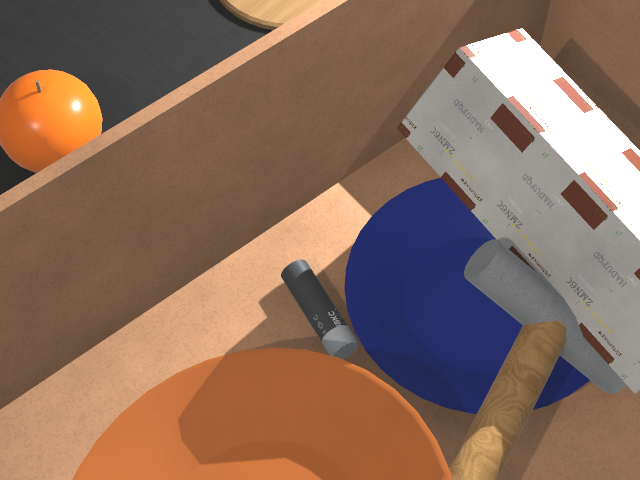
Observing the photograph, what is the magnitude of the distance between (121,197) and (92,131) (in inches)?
5.72

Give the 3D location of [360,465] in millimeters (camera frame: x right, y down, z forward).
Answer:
(21, 119, 657)

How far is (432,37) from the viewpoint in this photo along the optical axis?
76.2 cm

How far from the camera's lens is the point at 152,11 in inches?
35.25

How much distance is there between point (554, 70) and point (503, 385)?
0.611 feet

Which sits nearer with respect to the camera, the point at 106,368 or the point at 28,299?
the point at 28,299

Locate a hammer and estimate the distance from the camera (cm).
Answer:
[524, 360], 66.5 cm

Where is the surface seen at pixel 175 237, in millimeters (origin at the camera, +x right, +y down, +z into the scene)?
(-84, -1, 722)

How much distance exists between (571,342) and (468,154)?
0.118 metres

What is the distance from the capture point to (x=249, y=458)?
2.229 ft

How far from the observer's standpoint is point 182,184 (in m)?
0.688

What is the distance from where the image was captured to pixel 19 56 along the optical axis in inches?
34.34

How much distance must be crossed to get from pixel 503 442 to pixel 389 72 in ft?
0.786

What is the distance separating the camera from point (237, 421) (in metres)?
0.688

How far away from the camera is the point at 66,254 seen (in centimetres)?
65.9

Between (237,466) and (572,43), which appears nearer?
(237,466)

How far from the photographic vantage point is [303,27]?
26.04 inches

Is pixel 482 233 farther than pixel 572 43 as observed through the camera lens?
No
